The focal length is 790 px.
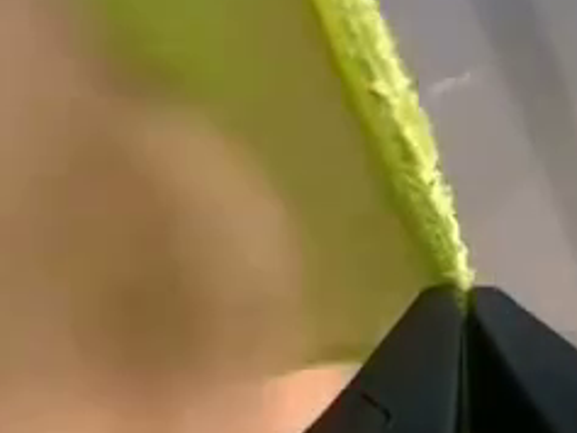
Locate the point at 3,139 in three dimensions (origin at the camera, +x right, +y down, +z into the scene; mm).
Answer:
(-134, -37, 396)

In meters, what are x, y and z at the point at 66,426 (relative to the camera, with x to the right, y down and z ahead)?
(-0.093, 0.090, 0.358)

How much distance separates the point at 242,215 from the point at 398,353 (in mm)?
358

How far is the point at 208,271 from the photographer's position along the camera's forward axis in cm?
41.8

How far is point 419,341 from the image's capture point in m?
0.09

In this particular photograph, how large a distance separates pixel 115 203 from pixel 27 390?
0.10 m

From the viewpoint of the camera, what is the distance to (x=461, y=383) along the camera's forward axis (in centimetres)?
8.1

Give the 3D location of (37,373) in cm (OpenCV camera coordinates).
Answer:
(-10.7, 6.8, 36.1)

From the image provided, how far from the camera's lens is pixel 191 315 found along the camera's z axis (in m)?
0.40

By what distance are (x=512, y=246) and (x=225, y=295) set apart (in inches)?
60.39

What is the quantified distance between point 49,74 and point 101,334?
13.8 centimetres

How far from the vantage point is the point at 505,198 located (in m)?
1.90

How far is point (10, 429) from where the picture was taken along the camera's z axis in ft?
1.14

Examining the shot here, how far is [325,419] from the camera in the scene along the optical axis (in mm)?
70

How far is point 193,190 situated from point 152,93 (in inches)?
2.37

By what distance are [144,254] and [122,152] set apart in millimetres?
56

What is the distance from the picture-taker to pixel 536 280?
6.017 ft

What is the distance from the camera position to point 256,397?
404 millimetres
